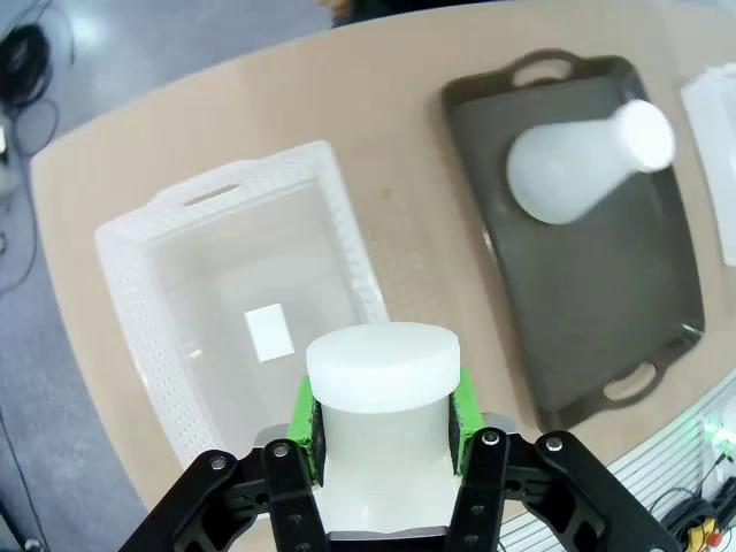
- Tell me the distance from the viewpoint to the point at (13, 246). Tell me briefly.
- Close to 1029 millimetres.
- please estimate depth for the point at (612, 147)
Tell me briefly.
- Its depth is about 251 millimetres.
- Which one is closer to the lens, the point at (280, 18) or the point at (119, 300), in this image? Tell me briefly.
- The point at (119, 300) is in front.
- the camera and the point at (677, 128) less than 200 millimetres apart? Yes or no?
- No
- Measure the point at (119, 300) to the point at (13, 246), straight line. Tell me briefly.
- Somewhere around 1229 millimetres.
